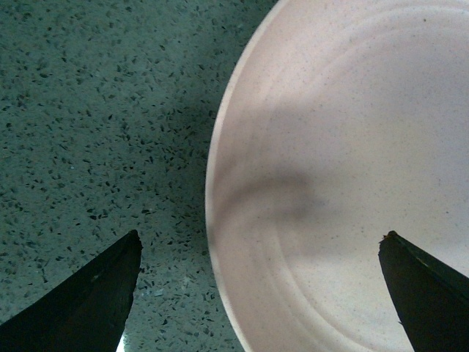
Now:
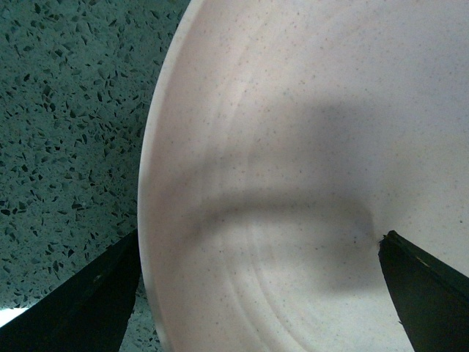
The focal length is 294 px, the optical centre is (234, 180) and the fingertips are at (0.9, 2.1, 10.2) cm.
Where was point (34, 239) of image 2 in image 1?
[114, 238]
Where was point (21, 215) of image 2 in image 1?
[104, 220]
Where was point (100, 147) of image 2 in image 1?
[162, 165]
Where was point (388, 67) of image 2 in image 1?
[376, 95]
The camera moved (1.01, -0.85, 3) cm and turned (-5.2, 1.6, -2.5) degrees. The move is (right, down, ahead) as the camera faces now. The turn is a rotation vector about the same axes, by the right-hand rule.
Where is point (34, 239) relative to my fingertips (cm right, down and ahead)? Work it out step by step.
Match in image 1: (114, 238)
Lens distortion: small
Without the rotation = (114, 238) rotated by (5.2, -1.6, 2.5) degrees = (104, 206)
Shift in x = 104 - 34 = 70 px
Pixels from centre = 104 - 234 = -130 px
Depth = (focal length * move right - pixels from centre * move ahead) / shift = (294 * 1.01 - (-130) * 3) / 70 = (296.94 - (-390)) / 70 = 686.94 / 70 = 9.8 cm
Right of the camera = (x - centre x) * depth / focal length = (34 - 234) * 9.8 / 294 = -6.7 cm
Down from the camera = (y - centre y) * depth / focal length = (239 - 180) * 9.8 / 294 = 2.0 cm
Offset = (right, down, depth) - fingertips = (-6.7, 2.0, 9.8) - (0.9, 2.1, 10.2) = (-7.6, -0.1, -0.4) cm
Between the fingers? no
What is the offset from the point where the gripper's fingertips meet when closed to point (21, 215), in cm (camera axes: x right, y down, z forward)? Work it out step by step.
Match in image 1: (104, 220)
Lens distortion: small
Without the rotation = (104, 220) rotated by (5.2, -1.6, 2.5) degrees = (94, 188)
Shift in x = 94 - 21 = 73 px
Pixels from centre = 94 - 234 = -140 px
Depth = (focal length * move right - pixels from centre * move ahead) / shift = (294 * 1.01 - (-140) * 3) / 73 = (296.94 - (-420)) / 73 = 716.94 / 73 = 9.8 cm
Right of the camera = (x - centre x) * depth / focal length = (21 - 234) * 9.8 / 294 = -7.1 cm
Down from the camera = (y - centre y) * depth / focal length = (215 - 180) * 9.8 / 294 = 1.2 cm
Offset = (right, down, depth) - fingertips = (-7.1, 1.2, 9.8) - (0.9, 2.1, 10.2) = (-8.0, -0.9, -0.4) cm
Between the fingers? no
